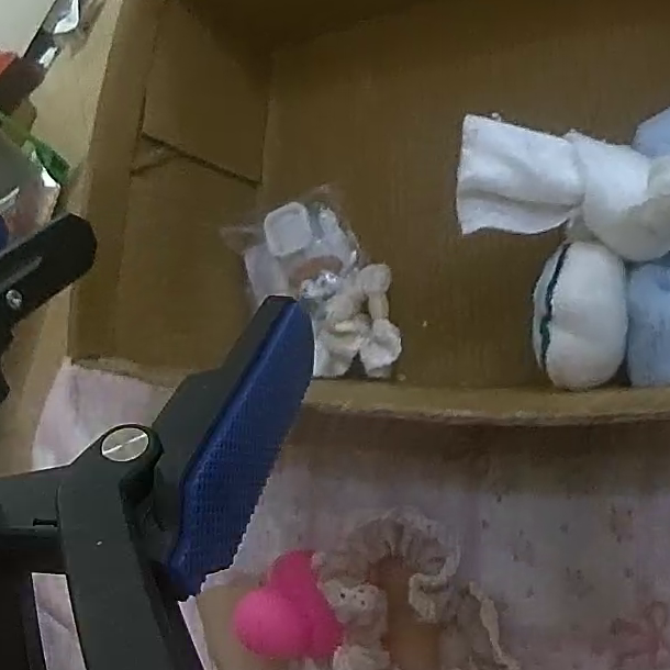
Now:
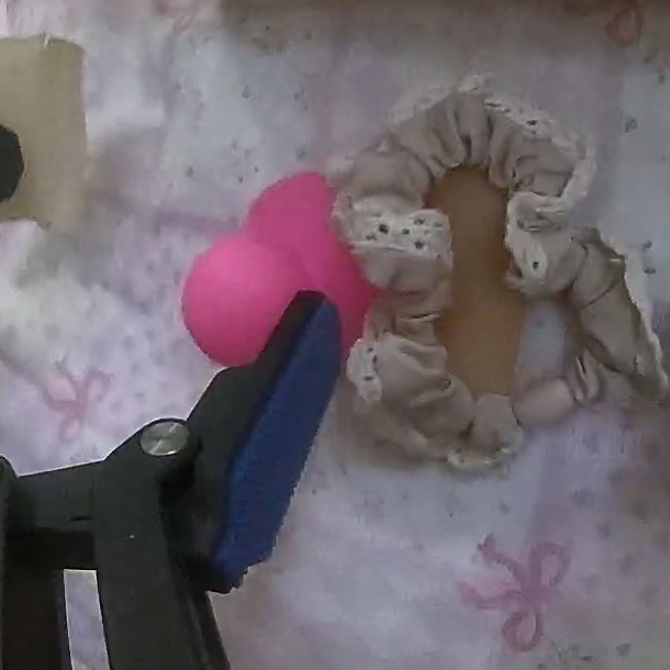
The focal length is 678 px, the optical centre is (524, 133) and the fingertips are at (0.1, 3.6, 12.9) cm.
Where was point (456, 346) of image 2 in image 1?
[395, 652]
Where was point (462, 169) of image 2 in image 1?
[388, 559]
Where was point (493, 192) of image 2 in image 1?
[406, 571]
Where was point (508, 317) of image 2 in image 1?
[424, 635]
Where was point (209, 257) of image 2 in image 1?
[245, 598]
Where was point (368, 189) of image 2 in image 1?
[332, 574]
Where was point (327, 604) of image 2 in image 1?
out of view
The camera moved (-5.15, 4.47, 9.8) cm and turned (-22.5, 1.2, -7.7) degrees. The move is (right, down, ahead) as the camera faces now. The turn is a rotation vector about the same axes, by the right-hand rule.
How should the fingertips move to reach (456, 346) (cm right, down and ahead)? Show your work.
Match in image 1: (395, 652)
Lens distortion: too large to triangulate
Depth ≈ 12.5 cm
Right of the camera ≈ -1.3 cm
Down from the camera ≈ 4.1 cm
Offset = (right, down, depth) − fingertips = (-1.3, 4.1, 12.5) − (0.1, 3.6, 12.9) = (-1.4, 0.5, -0.4) cm
Between the fingers? yes
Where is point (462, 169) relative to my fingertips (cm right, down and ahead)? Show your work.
Match in image 1: (388, 559)
Lens distortion: too large to triangulate
Depth ≈ 12.8 cm
Right of the camera = (x − centre x) × depth ÷ focal length = (462 − 524) × 12.8 ÷ 678 = -1.2 cm
Down from the camera = (y − centre y) × depth ÷ focal length = (169 − 133) × 12.8 ÷ 678 = 0.7 cm
Offset = (right, down, depth) − fingertips = (-1.2, 0.7, 12.8) − (0.1, 3.6, 12.9) = (-1.3, -2.9, -0.1) cm
Between the fingers? no
